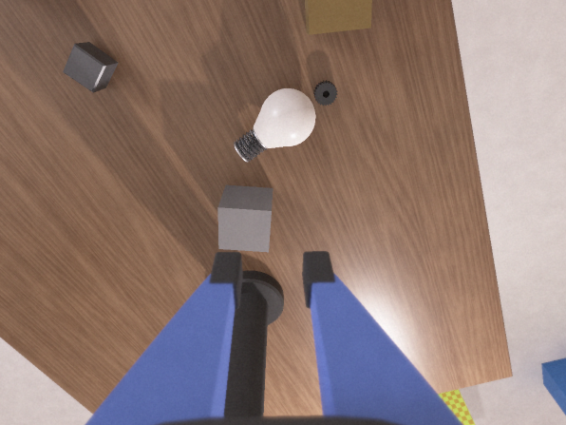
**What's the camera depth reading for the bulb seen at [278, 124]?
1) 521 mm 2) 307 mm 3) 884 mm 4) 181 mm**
2

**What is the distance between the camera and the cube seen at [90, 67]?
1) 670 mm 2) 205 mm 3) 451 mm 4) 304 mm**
4

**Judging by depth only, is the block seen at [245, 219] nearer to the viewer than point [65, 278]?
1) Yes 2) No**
1

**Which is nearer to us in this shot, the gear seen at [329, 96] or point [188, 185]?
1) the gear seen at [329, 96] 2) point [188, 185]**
1

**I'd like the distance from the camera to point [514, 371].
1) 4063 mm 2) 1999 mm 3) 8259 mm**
2

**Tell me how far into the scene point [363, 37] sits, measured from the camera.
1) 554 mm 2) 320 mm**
2

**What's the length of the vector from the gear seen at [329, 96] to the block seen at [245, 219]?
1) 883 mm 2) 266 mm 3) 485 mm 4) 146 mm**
4

